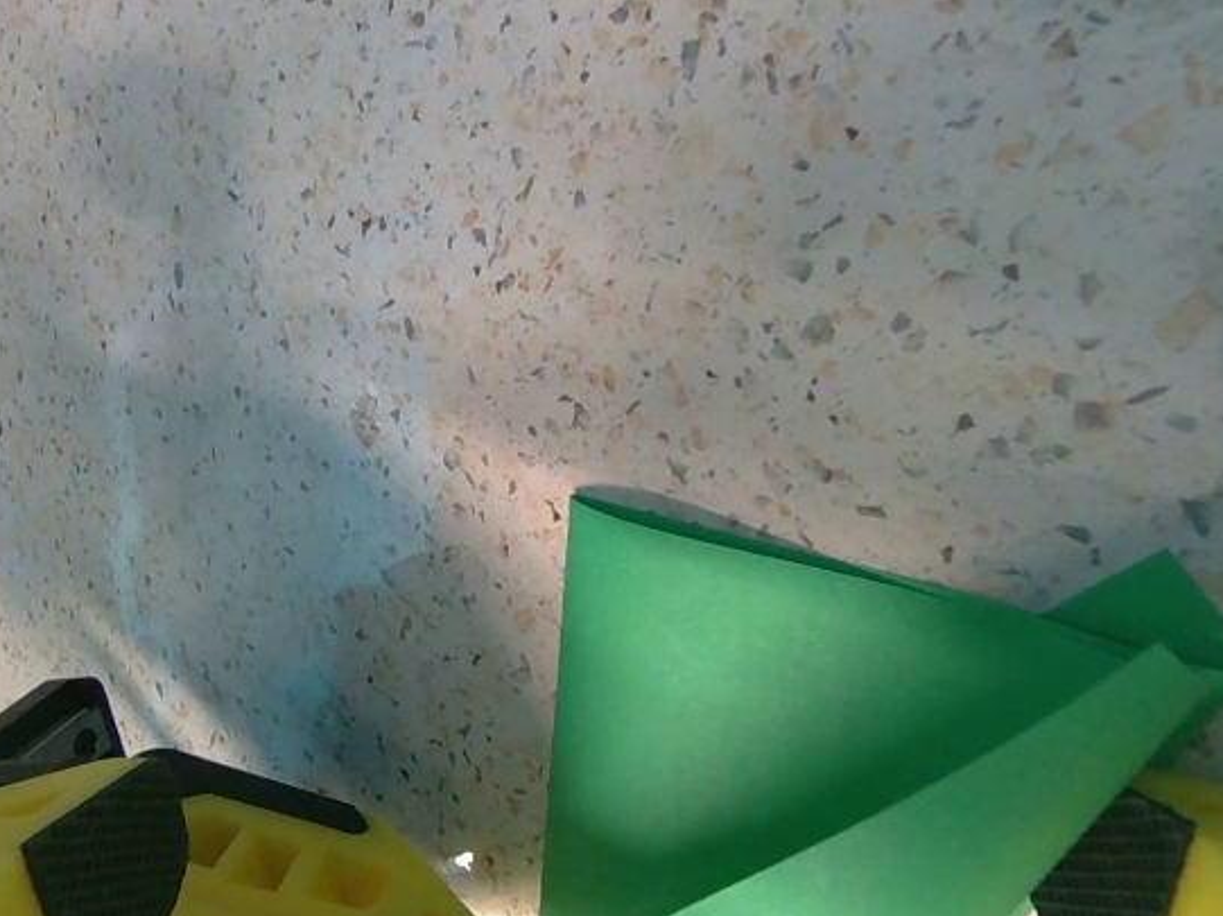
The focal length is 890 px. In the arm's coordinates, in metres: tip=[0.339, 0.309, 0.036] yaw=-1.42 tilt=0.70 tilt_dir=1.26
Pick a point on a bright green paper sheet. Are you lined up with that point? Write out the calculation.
Bright green paper sheet: at (823, 772)
Where the gripper would land if lowered straight down: (722, 719)
Gap right in the picture: about 0.014 m
Gap up in the picture: about -0.003 m
Picture right, in the arm's axes = (cos(yaw), sin(yaw)) = (cos(-1.42), sin(-1.42)) = (0.150, -0.989)
Picture up, in the arm's axes = (-sin(yaw), cos(yaw)) = (0.989, 0.150)
Move = gap right * picture right + gap up * picture up = 0.014 * (0.150, -0.989) + (-0.003) * (0.989, 0.150) = (-0.001, -0.014) m
New position = tip + move = (0.339, 0.309) + (-0.001, -0.014) = (0.338, 0.295) m
Distance to move = sqrt((-0.001)^2 + (-0.014)^2) = 0.014 m
Lined up (within 0.02 m)? 0.014 < 0.02, so yes
